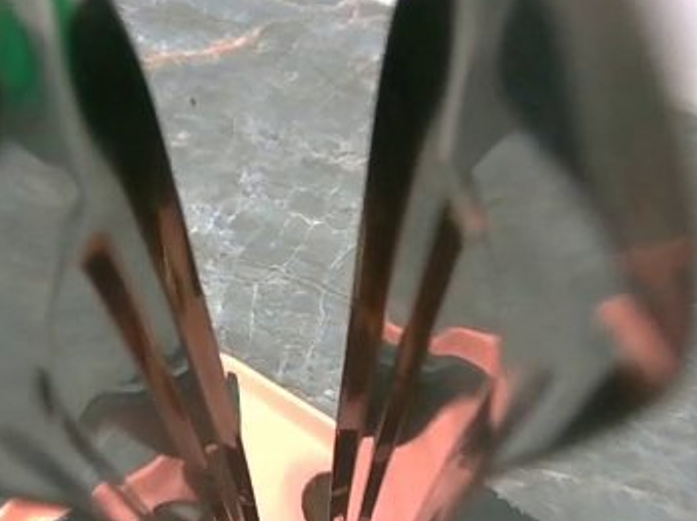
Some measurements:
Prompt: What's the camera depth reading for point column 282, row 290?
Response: Maybe 34.3 cm.

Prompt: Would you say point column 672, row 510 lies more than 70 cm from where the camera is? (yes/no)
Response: no

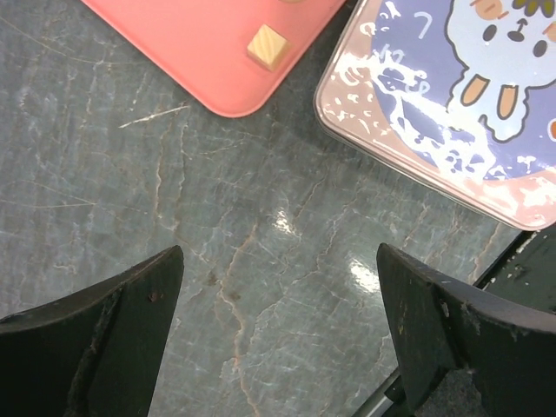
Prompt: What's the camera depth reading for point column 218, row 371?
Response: Maybe 32.9 cm.

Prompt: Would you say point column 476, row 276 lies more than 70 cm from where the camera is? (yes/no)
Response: no

